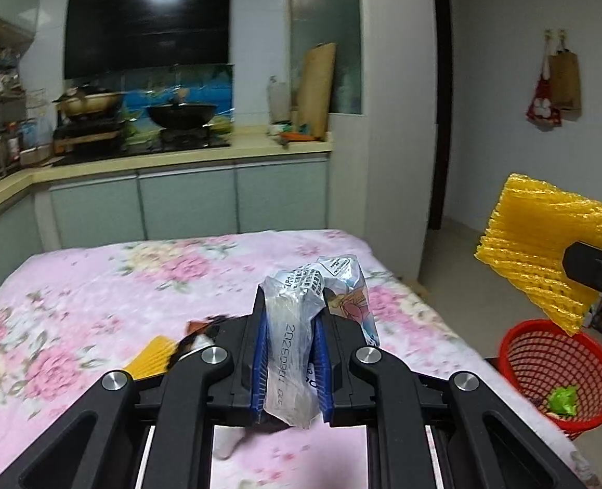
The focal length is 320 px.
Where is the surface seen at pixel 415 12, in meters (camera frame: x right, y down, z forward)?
(0.420, -0.804, 0.858)

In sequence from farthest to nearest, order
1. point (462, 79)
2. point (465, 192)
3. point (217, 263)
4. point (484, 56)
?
1. point (465, 192)
2. point (462, 79)
3. point (484, 56)
4. point (217, 263)

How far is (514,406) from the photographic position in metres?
0.23

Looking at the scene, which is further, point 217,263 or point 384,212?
point 384,212

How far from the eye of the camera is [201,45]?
1.26 metres

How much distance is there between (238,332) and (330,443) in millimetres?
203

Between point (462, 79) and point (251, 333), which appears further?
point (462, 79)

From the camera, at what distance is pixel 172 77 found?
136.3cm

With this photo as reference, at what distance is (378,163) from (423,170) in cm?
21.6

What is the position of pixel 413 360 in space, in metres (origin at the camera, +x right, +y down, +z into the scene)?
(0.119, 0.125, 0.311)

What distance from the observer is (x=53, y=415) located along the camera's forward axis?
0.21 m

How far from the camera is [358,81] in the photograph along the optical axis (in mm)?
973

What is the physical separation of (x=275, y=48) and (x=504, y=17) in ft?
5.20

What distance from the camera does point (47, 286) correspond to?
0.38 m

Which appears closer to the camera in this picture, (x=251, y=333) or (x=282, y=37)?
(x=251, y=333)

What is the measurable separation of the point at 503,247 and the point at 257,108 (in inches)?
65.25

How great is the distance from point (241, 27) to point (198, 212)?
1.04 meters

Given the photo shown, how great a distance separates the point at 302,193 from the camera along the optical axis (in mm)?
1277

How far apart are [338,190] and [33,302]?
1.09m

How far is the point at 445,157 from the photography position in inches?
89.30

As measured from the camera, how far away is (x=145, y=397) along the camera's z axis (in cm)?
6.9

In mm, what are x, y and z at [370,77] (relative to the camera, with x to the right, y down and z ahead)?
(230, -527, 909)

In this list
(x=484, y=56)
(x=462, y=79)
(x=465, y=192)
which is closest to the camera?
(x=484, y=56)
